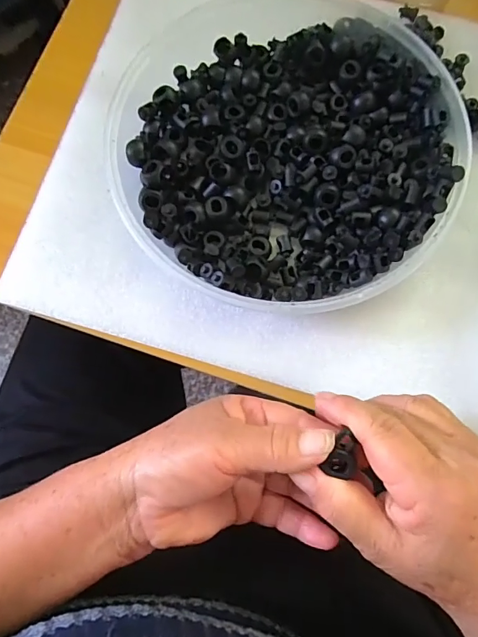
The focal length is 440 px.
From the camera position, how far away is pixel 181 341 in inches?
11.68

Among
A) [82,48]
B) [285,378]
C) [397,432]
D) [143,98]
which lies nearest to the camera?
[397,432]

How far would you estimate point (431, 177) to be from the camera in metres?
0.290

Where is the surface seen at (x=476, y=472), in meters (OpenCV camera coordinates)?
(0.102, 0.066, 0.186)

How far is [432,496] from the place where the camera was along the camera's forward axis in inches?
7.06

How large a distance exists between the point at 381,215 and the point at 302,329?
0.091 metres

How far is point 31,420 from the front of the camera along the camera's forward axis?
395 millimetres

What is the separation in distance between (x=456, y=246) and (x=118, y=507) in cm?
27.3

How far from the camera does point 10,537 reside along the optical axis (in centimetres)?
20.5

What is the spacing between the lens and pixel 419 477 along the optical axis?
0.183 meters

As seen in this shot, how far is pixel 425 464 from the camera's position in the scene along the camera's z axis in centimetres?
18.4

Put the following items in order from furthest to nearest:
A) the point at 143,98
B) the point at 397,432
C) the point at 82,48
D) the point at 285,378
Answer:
the point at 82,48
the point at 143,98
the point at 285,378
the point at 397,432

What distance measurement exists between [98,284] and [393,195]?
20.9cm

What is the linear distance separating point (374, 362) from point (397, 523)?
11.7 cm

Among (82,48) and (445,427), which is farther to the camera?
(82,48)

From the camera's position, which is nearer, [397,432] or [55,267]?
[397,432]

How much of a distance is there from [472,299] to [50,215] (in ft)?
0.997

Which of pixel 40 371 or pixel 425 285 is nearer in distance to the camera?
pixel 425 285

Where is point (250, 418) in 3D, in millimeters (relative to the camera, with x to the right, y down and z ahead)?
(6, 53, 232)

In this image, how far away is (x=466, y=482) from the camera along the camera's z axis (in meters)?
0.179

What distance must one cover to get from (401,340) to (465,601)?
15.2 centimetres

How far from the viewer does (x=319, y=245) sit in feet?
0.983

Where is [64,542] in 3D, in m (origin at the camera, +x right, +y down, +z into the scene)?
(-0.083, 0.106, 0.208)
